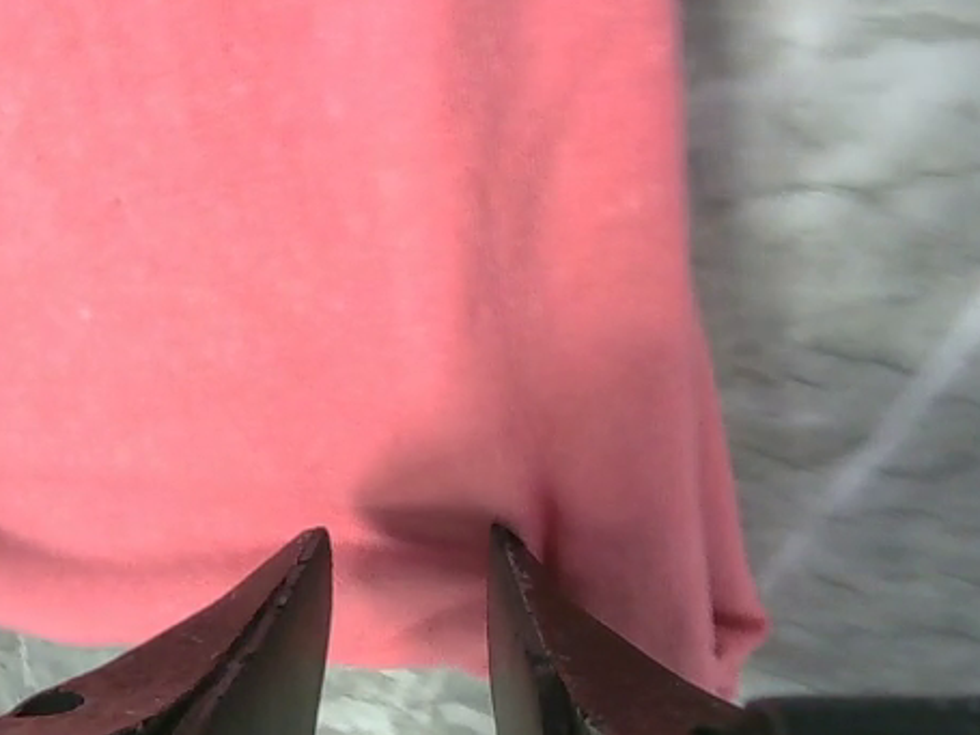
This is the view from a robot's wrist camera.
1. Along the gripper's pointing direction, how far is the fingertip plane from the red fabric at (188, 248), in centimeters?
~4.5 centimeters
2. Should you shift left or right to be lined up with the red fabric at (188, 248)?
Left
